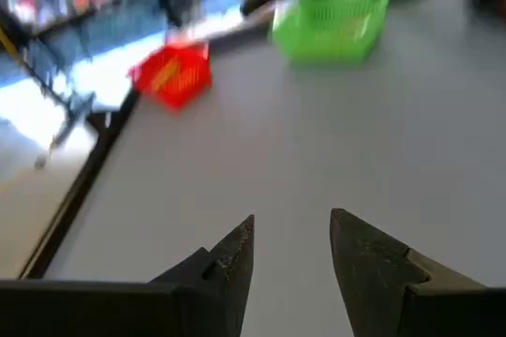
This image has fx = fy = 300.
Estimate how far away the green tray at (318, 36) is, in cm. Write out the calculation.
Actual span ≈ 15.7 cm
Edges: (273, 30), (380, 30)
Span in the image = 380 - 273 = 107 px
Distance from the camera = focal length × actual span / span in the image = 300 × 15.7 / 107 = 44.0 cm
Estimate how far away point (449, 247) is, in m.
0.24
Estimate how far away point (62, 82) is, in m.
2.81
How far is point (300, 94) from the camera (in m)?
0.43
